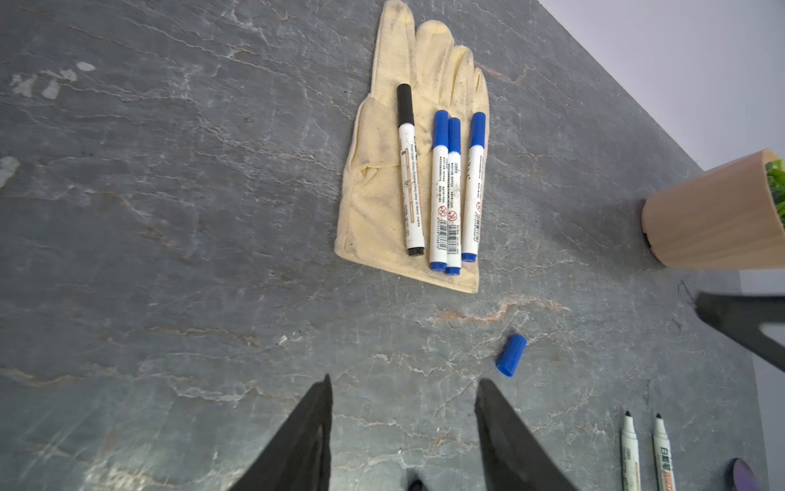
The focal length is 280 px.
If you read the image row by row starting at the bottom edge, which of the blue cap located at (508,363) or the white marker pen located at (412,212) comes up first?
the blue cap

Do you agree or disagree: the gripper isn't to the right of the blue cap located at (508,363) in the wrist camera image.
agree

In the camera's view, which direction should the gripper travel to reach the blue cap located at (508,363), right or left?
right

